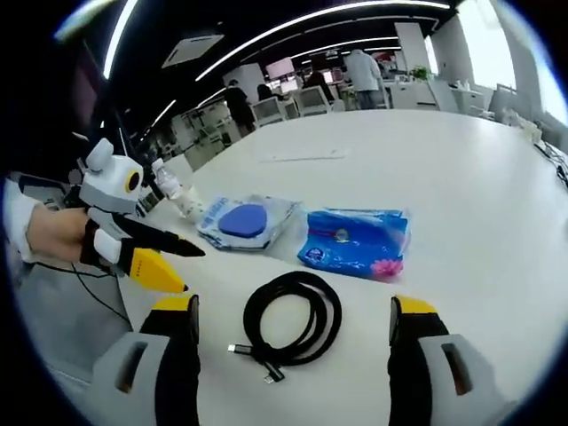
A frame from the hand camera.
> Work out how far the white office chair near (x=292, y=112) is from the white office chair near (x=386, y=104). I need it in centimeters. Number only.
176.7
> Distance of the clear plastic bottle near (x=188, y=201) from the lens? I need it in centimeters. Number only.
37.5
